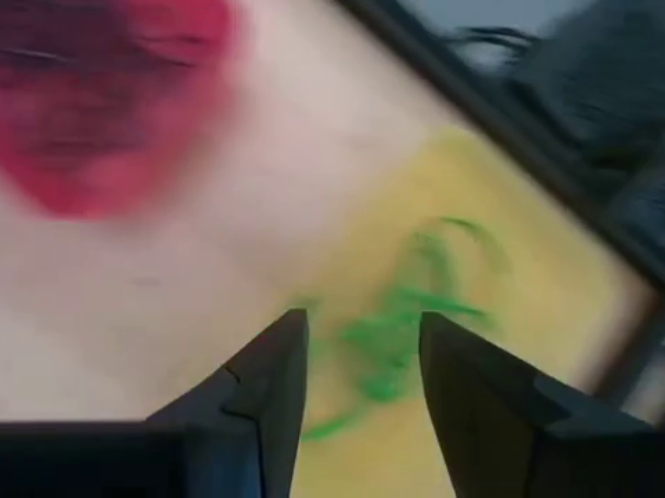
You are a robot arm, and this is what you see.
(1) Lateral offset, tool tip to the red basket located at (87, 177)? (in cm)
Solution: Left by 14 cm
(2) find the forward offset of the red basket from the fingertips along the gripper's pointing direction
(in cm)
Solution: 15 cm
